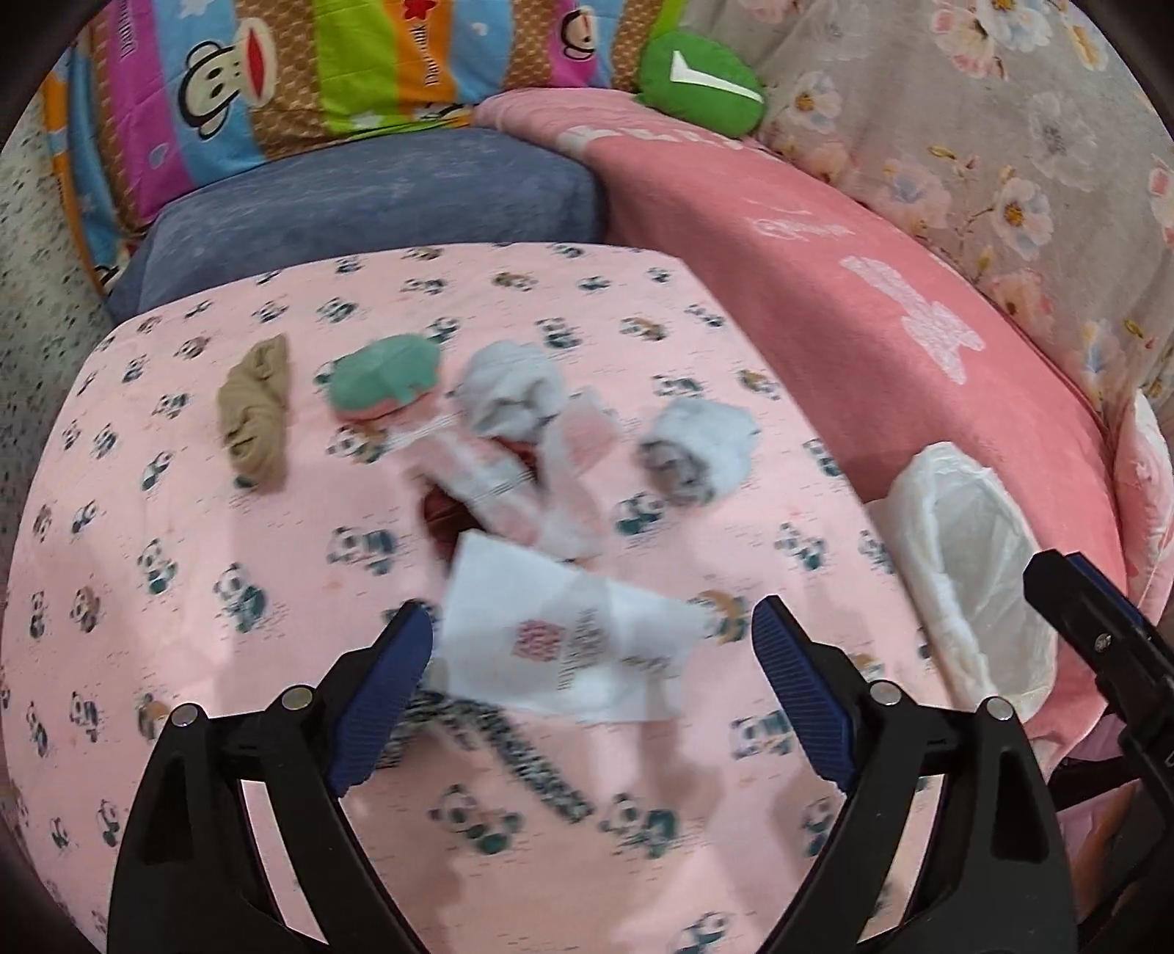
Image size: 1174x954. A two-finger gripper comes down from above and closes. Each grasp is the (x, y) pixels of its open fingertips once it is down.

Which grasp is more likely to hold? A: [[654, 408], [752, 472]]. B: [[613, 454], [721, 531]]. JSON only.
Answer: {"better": "A", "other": "slips"}

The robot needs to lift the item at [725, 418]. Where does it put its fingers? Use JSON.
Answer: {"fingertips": [[635, 423], [753, 495]]}

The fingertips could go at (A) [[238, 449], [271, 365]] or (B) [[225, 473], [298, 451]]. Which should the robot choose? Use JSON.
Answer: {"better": "B", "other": "too_narrow"}

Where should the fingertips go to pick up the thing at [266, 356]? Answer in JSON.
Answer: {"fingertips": [[211, 414], [304, 393]]}

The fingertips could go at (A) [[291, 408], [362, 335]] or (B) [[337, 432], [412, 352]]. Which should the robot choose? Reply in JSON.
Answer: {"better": "B", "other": "misses"}

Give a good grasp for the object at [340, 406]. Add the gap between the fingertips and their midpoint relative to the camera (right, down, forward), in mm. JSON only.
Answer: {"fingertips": [[327, 420], [442, 360]], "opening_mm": 84, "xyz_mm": [-124, -54, 254]}

